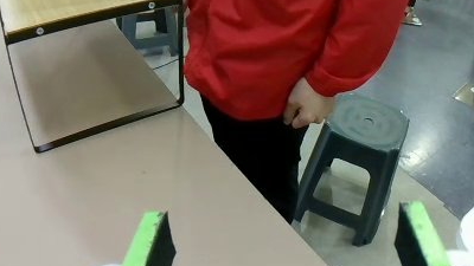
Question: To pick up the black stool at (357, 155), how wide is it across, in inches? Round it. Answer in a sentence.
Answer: The width across the black stool at (357, 155) works out to 11 in.

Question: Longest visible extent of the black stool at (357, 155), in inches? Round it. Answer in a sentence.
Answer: The longest side of the black stool at (357, 155) is approximately 17 in.

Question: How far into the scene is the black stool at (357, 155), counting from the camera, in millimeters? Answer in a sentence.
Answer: In this image, the depth of the black stool at (357, 155) is roughly 1264 mm.

